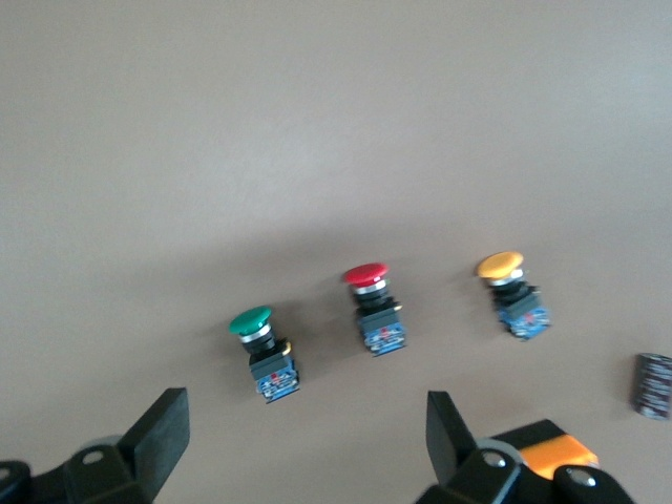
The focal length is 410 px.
Give a pixel on a yellow-orange-capped button, and its distance along the optical axis in millimeters.

(x=511, y=291), 379 millimetres

Estimate, in the real 3D scene, the distance from the point at (x=549, y=272) to the point at (x=286, y=254). Use millimeters.

around 263 millimetres

I'm checking: the point at (x=64, y=100) further than 600 millimetres from the camera?

no

